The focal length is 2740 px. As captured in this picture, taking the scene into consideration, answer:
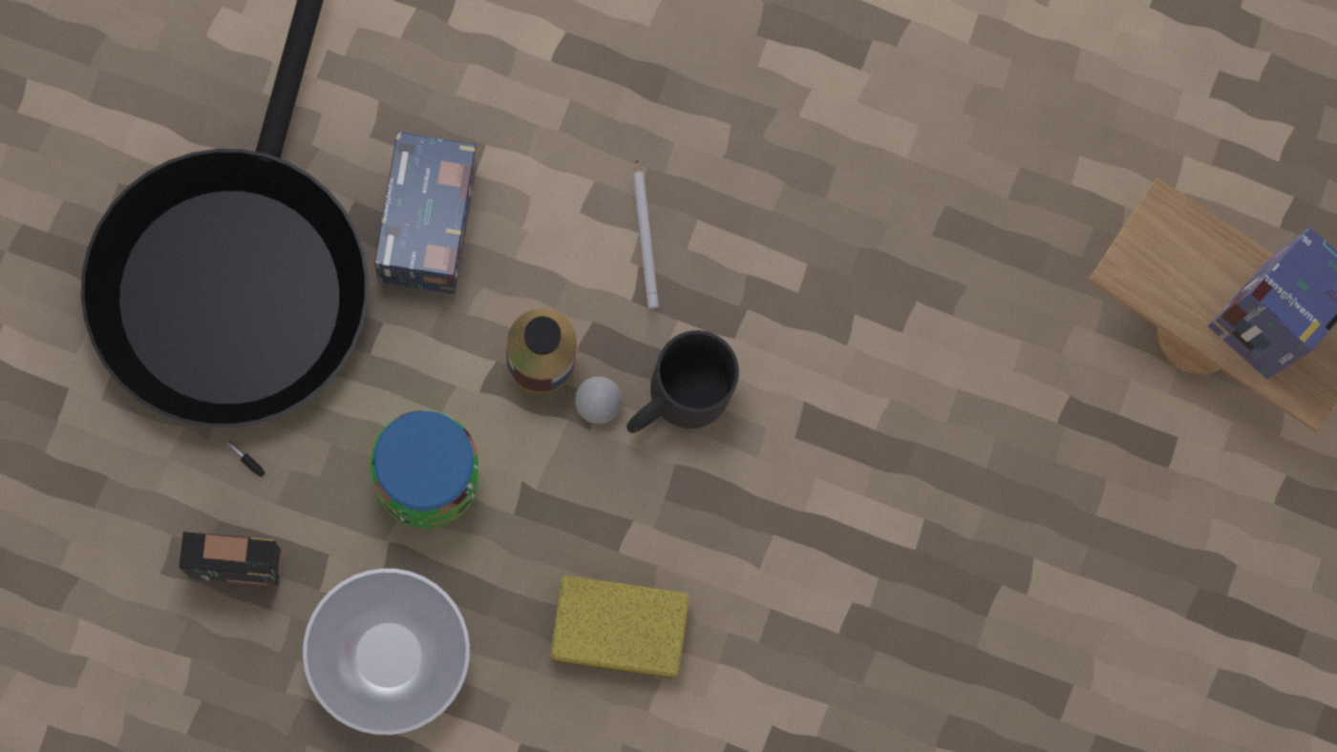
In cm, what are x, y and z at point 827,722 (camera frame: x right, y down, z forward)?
(13.4, 29.3, 231.5)

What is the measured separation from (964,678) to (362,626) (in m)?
0.510

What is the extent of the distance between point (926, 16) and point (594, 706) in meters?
0.675

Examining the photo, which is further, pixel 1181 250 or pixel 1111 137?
pixel 1111 137

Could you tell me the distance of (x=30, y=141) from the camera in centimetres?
236.1

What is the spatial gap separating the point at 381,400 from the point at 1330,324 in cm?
78.9

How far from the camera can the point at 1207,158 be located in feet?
7.952

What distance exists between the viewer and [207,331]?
233.7cm

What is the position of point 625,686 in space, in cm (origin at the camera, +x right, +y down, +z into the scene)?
(-3.7, 26.2, 230.9)

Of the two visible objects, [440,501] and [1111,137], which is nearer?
[440,501]

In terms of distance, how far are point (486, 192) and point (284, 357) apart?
0.741 ft

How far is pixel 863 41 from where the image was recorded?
2423 millimetres

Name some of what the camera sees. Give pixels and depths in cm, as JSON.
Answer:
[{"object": "bottle", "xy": [541, 351], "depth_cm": 223.2}, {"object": "sponge", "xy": [619, 627], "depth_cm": 228.4}]

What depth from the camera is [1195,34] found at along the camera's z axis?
244.3 centimetres

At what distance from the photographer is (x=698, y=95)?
2.405 metres

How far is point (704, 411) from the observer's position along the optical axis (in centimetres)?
226.8

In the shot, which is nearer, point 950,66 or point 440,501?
point 440,501

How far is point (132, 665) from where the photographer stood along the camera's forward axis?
2287mm
